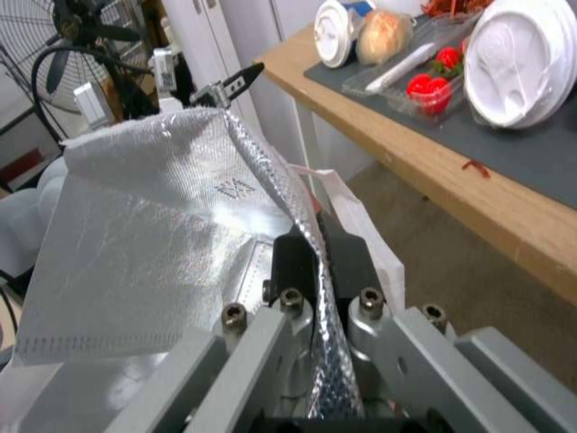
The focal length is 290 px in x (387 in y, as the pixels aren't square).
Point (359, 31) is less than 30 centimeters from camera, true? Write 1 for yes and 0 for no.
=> 0
